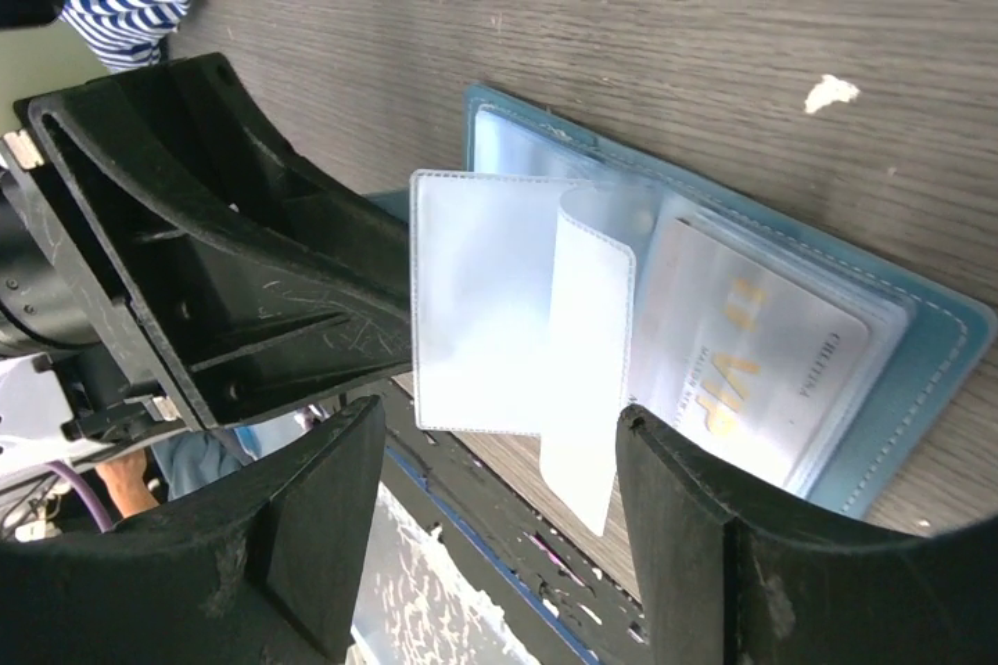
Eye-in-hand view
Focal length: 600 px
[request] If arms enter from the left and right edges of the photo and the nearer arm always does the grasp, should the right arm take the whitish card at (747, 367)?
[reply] yes
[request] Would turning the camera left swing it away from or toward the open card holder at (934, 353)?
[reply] away from
